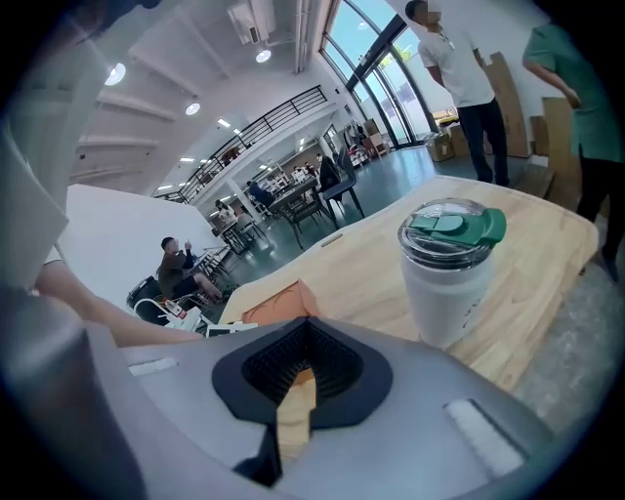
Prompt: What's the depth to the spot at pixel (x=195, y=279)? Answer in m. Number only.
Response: 1.613

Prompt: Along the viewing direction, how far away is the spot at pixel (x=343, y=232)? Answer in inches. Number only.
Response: 27.2

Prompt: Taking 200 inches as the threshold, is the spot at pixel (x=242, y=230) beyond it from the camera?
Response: nope

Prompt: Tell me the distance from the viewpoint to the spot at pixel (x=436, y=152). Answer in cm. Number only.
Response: 166.2

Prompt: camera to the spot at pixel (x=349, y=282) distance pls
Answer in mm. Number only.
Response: 434

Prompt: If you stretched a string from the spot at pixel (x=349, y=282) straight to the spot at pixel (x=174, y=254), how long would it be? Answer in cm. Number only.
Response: 219.3

